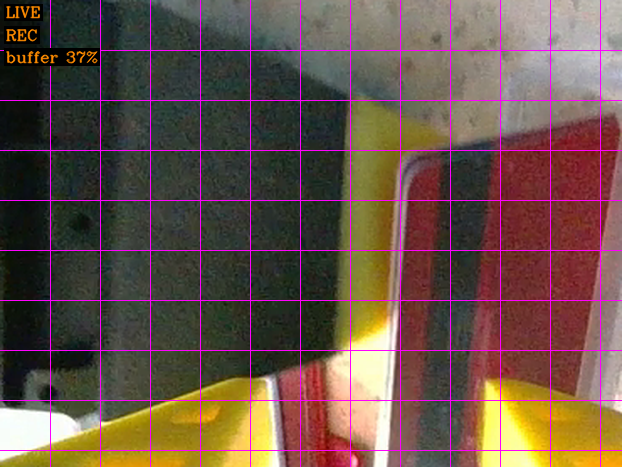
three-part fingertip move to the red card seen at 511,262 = 20 mm to the right, 17 mm up, 12 mm forward
